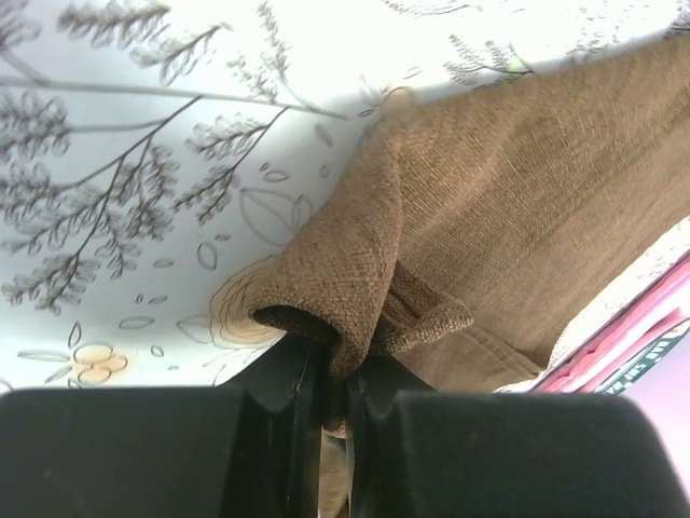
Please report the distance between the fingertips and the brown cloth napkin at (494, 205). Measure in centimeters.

approx. 7cm

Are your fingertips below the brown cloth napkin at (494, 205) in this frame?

yes

